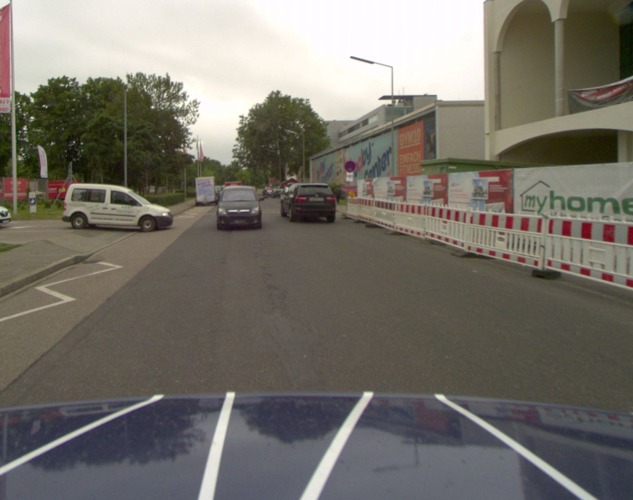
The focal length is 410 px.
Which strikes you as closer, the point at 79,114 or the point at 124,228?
the point at 124,228

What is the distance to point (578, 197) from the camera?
956 centimetres

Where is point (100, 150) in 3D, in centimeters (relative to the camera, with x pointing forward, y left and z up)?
(4432, 2633, 1187)

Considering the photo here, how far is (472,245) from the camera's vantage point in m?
9.98

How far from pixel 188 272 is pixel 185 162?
217 feet

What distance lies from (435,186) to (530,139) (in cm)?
928

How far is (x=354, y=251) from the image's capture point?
11.1 meters

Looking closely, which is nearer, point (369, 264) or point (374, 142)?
point (369, 264)

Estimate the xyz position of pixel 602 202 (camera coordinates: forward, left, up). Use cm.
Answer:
(908, -526, 100)

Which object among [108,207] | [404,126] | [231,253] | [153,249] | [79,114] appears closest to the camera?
[231,253]

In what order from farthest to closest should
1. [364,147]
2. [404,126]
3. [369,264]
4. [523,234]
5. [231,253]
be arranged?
[364,147]
[404,126]
[231,253]
[369,264]
[523,234]

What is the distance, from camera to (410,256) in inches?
419

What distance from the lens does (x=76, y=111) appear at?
2640 inches

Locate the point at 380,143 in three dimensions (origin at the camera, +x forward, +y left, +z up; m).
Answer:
(41.48, -5.93, 10.59)

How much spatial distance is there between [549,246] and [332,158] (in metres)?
55.4

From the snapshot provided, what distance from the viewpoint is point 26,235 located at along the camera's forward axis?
13389mm

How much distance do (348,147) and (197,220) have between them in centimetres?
3698

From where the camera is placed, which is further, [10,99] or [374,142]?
[374,142]

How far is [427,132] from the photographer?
32.0m

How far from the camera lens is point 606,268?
6933 millimetres

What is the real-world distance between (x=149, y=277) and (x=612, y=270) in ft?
24.1

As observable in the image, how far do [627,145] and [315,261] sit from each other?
16.3 meters

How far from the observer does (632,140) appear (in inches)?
745
